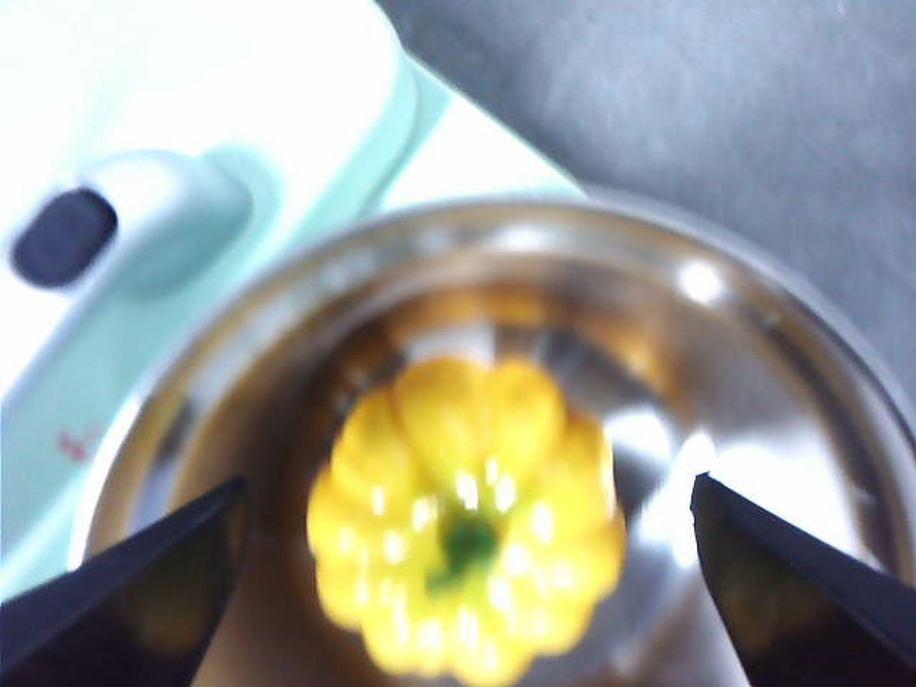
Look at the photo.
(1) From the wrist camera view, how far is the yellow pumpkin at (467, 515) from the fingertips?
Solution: 0.9 inches
